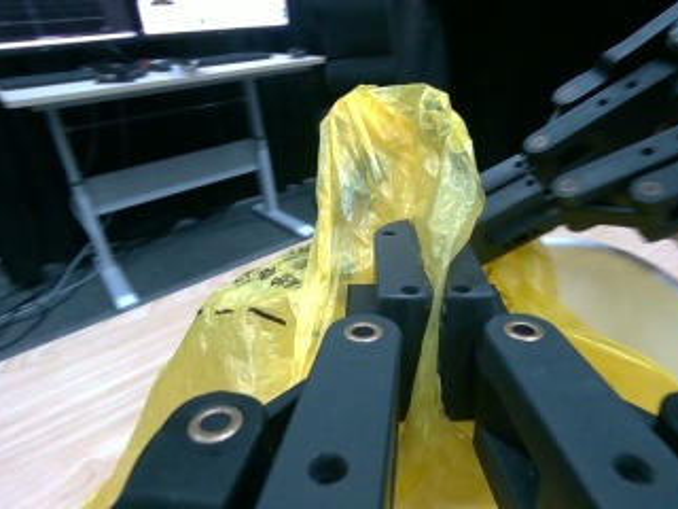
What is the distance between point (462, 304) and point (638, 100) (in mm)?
109

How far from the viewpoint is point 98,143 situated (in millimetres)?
1888

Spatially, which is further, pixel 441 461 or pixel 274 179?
pixel 274 179

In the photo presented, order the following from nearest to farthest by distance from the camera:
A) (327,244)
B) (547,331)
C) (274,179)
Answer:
(547,331) → (327,244) → (274,179)

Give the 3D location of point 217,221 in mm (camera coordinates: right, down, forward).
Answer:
(-587, -161, 2307)

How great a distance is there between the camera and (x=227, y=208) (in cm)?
241.3

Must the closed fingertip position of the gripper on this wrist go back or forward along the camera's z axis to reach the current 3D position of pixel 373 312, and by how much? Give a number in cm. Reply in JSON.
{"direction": "back", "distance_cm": 2.4}

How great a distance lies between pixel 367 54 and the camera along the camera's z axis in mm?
2038

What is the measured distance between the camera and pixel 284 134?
7.595 ft

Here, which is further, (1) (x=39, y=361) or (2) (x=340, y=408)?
(1) (x=39, y=361)

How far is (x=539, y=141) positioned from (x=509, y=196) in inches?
0.85

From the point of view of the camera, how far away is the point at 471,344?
82 millimetres

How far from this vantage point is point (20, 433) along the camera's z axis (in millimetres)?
341

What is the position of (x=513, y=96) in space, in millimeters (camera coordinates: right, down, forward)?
(544, -491, 1382)

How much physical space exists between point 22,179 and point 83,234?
0.292 meters

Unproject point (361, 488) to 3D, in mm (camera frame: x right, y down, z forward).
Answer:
(2, 24, 47)

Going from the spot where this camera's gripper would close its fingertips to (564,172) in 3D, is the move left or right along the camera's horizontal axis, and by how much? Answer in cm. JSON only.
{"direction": "right", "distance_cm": 5.8}

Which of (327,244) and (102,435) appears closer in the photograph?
(327,244)

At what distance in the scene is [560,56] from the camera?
1248mm

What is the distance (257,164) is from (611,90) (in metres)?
2.147

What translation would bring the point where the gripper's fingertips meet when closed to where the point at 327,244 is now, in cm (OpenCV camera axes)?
(-2.2, -1.0, 0.6)

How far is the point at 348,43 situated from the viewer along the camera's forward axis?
6.757 feet

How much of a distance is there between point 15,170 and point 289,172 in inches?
44.42

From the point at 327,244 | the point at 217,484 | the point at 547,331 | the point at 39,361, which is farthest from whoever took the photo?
the point at 39,361

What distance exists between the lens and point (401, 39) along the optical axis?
1452 millimetres

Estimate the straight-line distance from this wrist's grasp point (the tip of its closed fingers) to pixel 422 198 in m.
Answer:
0.021

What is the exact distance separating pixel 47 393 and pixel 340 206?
0.360 meters
